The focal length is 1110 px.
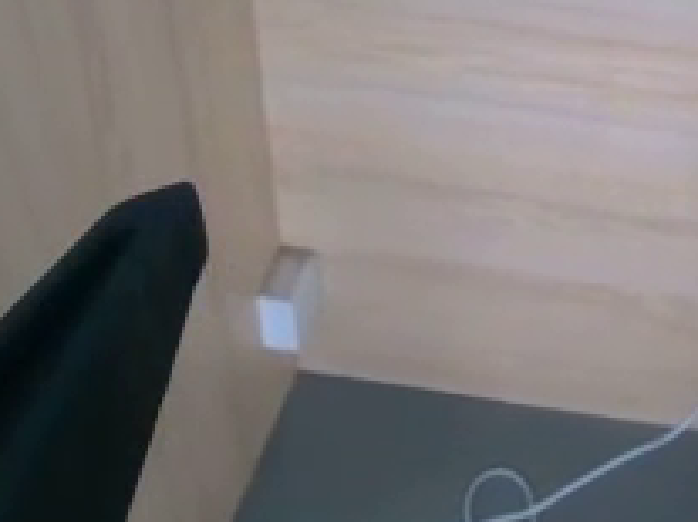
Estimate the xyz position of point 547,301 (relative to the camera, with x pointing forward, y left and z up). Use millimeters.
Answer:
(1224, -220, -46)

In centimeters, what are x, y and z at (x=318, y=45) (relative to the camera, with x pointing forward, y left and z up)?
(107.8, 2.4, 20.1)

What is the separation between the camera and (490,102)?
1.069 metres

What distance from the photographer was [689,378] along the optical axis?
4.085ft

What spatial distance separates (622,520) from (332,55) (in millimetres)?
592

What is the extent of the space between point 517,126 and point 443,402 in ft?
1.340

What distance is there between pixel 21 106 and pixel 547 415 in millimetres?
784

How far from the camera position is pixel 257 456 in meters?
1.313

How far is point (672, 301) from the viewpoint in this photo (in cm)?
117.5

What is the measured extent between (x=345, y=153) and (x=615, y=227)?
28.4 cm

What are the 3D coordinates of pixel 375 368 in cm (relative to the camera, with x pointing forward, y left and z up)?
(137.4, -3.7, -13.2)

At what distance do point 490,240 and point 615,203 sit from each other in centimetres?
14.5

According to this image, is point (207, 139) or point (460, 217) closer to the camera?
point (207, 139)

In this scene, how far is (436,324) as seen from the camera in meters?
1.296

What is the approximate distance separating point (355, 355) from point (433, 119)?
37.1cm

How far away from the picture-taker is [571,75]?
102.3cm

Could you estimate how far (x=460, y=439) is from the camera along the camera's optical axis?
131.3 cm

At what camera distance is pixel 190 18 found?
0.941 metres

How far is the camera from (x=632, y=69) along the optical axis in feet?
3.277
